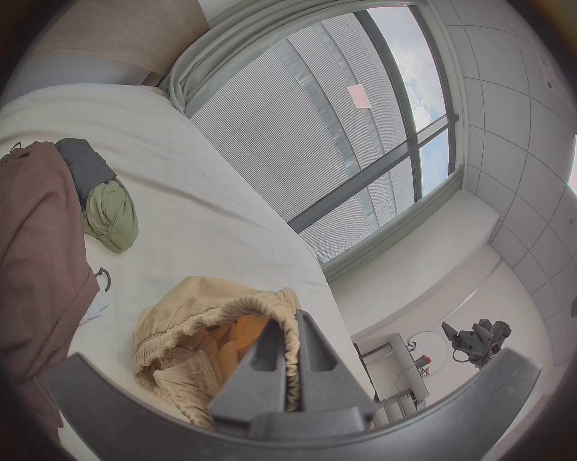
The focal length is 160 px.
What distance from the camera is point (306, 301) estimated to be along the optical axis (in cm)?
73.0

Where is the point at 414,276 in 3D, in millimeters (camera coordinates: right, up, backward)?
(1573, -568, -1577)

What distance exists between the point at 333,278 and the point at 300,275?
1.295 meters

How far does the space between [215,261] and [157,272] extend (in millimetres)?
167

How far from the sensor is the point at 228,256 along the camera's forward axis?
0.450 meters

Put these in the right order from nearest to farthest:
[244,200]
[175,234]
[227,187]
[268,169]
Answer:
[175,234], [227,187], [244,200], [268,169]

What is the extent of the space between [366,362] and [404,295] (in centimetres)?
119.7

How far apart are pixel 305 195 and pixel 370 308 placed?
1584 millimetres

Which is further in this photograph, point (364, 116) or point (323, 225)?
point (323, 225)

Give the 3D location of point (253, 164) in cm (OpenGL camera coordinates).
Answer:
(-27.6, 52.7, -117.1)

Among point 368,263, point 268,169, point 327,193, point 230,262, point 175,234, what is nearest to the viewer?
point 175,234

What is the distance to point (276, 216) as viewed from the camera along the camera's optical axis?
1.253 meters

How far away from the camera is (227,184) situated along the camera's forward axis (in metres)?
0.751

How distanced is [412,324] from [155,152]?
312.5 centimetres

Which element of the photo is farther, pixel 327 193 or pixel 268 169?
pixel 327 193

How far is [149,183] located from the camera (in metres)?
0.305

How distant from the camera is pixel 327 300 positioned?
1.059 meters

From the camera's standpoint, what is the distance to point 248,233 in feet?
2.152

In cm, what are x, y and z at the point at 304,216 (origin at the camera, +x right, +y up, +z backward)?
(16.4, 14.7, -156.3)

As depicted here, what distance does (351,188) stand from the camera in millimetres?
1412

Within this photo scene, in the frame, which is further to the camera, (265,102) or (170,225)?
(265,102)

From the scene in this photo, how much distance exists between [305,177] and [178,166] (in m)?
1.088

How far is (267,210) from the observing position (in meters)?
1.140
